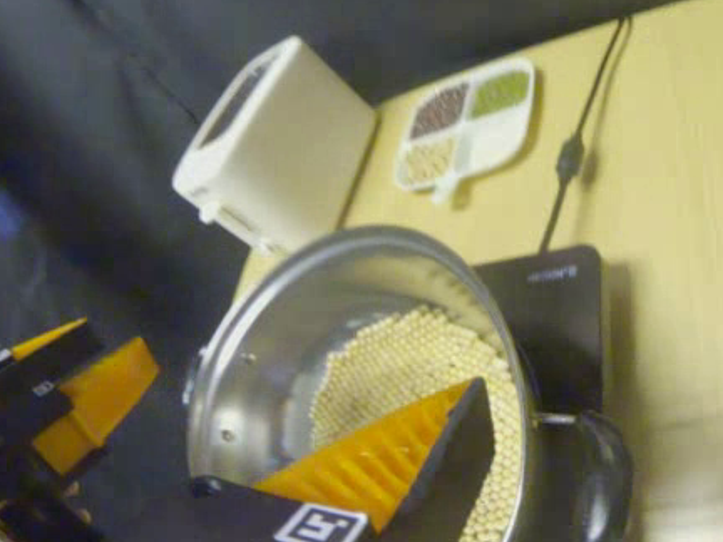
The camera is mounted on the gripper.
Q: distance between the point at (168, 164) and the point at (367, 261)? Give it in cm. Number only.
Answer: 48.2
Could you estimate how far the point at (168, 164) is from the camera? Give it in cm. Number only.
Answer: 68.1
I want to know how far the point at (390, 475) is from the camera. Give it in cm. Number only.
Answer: 11.7
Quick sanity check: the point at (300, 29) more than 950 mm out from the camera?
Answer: No
